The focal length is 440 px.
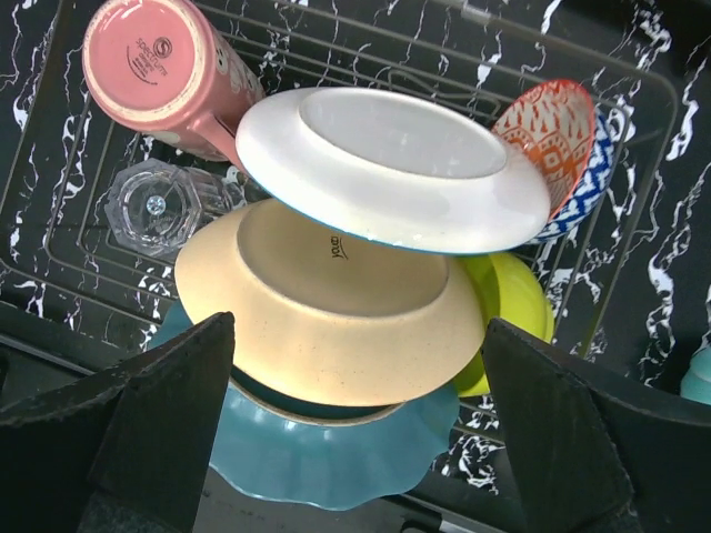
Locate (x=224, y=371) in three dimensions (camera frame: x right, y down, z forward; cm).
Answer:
(-4.4, 3.2, 14.0)

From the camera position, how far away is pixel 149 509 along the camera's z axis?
92 mm

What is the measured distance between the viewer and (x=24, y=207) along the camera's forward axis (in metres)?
0.42

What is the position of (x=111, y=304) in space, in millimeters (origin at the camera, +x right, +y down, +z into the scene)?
(-239, 32, 415)

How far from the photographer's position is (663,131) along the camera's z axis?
14.64 inches

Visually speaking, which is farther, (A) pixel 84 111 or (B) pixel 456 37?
(A) pixel 84 111

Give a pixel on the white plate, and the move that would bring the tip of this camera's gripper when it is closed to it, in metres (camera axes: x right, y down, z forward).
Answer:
(389, 166), offset (0.017, -0.074, 0.076)

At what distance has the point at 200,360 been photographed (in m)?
0.12

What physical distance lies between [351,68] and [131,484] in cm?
38.1

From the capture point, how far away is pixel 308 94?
0.931ft

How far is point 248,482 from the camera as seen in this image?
207 mm

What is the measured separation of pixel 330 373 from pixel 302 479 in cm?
5.4

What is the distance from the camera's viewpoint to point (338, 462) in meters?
0.22

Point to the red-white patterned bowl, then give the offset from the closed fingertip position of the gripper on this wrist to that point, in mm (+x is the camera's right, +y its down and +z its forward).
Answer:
[550,129], offset (142, -124, 168)

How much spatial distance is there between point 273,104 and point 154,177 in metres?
0.10

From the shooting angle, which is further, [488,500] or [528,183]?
[488,500]

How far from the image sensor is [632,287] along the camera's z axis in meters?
0.38

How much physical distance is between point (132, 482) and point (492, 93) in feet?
1.28

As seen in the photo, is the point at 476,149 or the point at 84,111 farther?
the point at 84,111
